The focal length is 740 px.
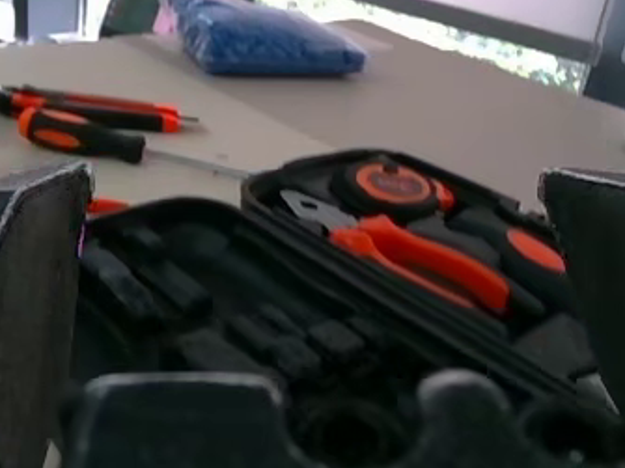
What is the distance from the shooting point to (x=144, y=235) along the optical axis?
351 millimetres

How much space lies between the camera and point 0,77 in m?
0.589

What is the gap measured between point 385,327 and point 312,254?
0.171 ft

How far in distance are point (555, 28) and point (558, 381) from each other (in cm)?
72.7

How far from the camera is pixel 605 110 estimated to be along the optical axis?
78.3cm

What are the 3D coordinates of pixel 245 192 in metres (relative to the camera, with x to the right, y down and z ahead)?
(-0.036, -0.023, 0.398)

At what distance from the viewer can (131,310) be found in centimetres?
30.3

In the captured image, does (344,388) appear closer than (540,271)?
Yes

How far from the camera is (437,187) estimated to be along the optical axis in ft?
1.456

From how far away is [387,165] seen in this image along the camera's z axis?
45.8cm

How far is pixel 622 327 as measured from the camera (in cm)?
8.6

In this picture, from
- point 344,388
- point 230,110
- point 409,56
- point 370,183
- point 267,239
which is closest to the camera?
point 344,388

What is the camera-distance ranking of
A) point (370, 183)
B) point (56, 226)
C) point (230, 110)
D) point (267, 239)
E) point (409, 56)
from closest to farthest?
point (56, 226), point (267, 239), point (370, 183), point (230, 110), point (409, 56)

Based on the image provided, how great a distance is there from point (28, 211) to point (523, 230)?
362 millimetres

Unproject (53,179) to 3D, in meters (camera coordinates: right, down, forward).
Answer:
(-0.031, -0.006, 0.085)

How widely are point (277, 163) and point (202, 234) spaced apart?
0.163 metres

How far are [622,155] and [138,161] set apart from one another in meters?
0.419

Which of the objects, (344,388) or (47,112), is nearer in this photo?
(344,388)

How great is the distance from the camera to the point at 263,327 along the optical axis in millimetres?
309

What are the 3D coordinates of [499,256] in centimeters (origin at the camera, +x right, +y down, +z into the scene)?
(9.5, 1.1, 38.3)

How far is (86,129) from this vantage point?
47.9cm

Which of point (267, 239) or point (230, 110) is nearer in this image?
point (267, 239)

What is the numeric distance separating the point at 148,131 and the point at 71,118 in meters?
0.065
